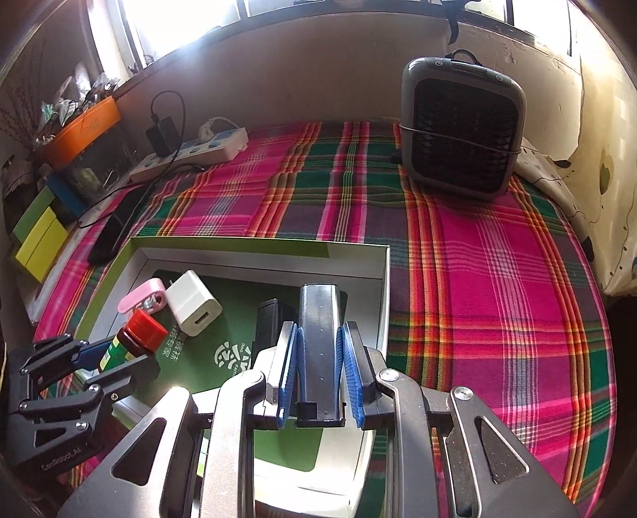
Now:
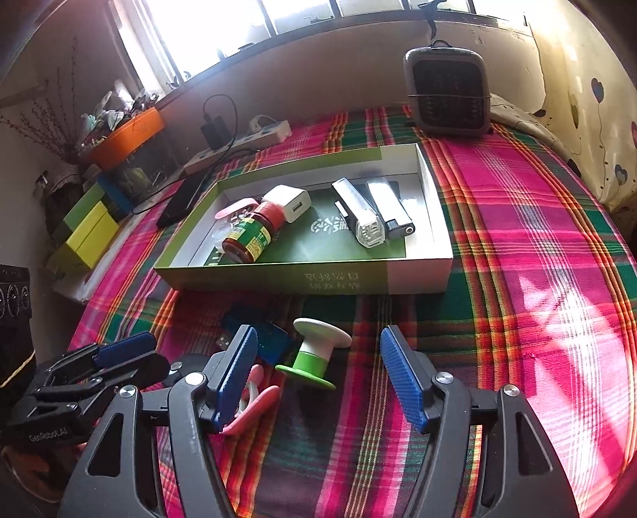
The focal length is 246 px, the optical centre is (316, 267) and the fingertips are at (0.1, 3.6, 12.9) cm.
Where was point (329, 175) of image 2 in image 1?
[257, 262]
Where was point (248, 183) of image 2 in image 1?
[164, 247]
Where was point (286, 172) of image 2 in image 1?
[204, 247]
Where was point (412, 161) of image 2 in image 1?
[376, 266]
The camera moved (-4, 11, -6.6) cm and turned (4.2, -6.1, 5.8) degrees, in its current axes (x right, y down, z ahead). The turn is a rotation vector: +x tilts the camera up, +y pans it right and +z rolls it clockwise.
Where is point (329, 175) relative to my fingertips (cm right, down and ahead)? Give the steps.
Match in image 1: (257, 262)
Lens distortion: small
With the camera's turn undone = (257, 262) rotated by (-4.2, 6.1, -5.8) degrees = (285, 285)
Shift in y = 285 - 175 = 110 px
Pixels from centre = 285 - 267 = 18 px
Depth = (focal length * move down - pixels from centre * move ahead) / shift = (246 * 11 - 18 * (-6.6)) / 110 = (2706 - (-118.8)) / 110 = 2824.8 / 110 = 25.7 cm
Right of the camera ~ 1.4 cm
Down from the camera ~ -10.1 cm
From the fingertips = (right, down, depth) - fingertips = (1.4, -10.1, 25.7) - (0.1, 3.6, 12.9) = (1.3, -13.7, 12.8) cm
Would closing now pinch that exact spot? no
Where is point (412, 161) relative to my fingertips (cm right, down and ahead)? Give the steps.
Match in image 1: (376, 266)
Lens distortion: too large to triangulate
Depth ~ 21.5 cm
Right of the camera ~ 9.5 cm
Down from the camera ~ -10.5 cm
From the fingertips = (right, down, depth) - fingertips = (9.5, -10.5, 21.5) - (0.1, 3.6, 12.9) = (9.4, -14.1, 8.6) cm
Would closing now pinch that exact spot? no
